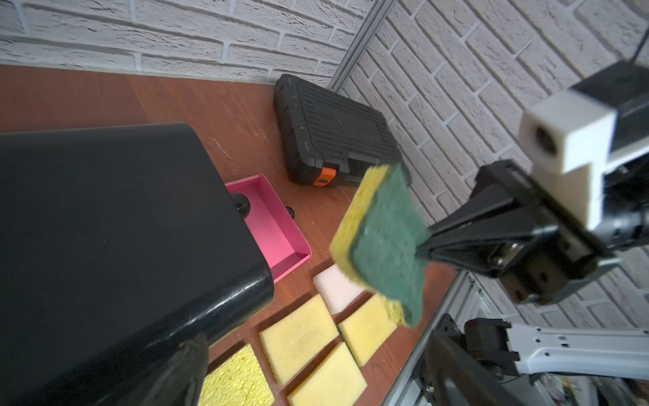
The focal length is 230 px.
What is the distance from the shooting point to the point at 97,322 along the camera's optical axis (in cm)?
13.1

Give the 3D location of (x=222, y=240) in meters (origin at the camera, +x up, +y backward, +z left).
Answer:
(-0.023, -0.187, 0.080)

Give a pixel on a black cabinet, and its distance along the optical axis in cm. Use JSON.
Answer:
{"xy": [105, 211], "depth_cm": 15.6}

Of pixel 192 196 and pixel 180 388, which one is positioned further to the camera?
pixel 192 196

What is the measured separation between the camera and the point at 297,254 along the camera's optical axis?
16.81 inches

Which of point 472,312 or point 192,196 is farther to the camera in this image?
point 472,312

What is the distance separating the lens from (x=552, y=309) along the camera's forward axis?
0.596 meters

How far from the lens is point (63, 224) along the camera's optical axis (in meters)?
0.141

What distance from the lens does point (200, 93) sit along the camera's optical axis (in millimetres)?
495

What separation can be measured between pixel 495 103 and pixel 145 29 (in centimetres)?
75.7

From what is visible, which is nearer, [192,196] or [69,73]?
[192,196]

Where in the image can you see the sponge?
(383, 242)

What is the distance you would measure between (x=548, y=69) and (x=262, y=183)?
63.5 centimetres

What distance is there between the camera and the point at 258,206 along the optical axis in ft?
1.434

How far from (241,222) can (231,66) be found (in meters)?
0.519

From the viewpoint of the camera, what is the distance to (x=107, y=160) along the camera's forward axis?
172mm

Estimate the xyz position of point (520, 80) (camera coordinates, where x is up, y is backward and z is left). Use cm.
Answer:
(27.1, -51.0, -45.1)

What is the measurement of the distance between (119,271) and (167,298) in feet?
0.108

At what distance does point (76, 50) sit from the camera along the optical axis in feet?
1.269
